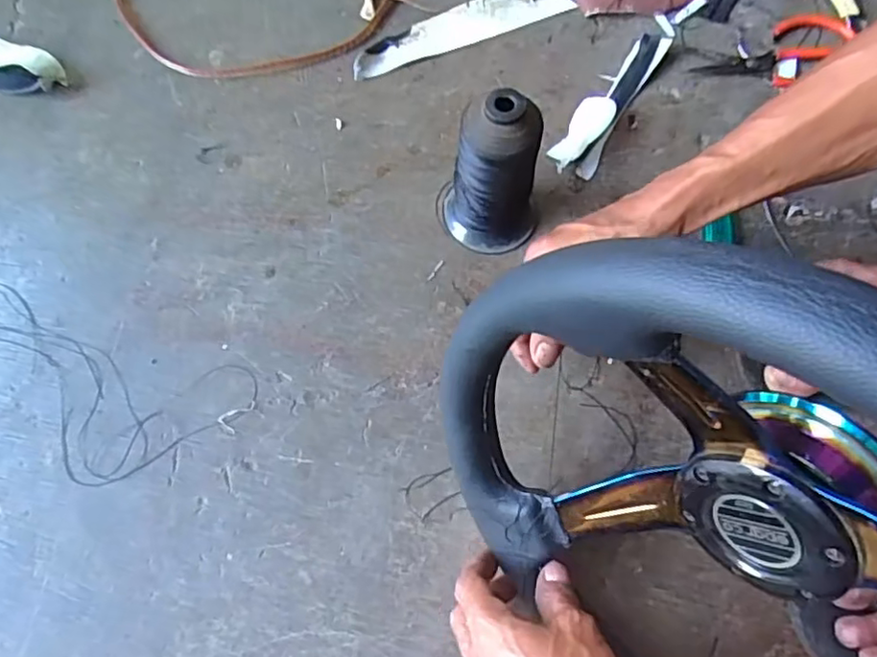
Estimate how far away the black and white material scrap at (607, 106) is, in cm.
56.3
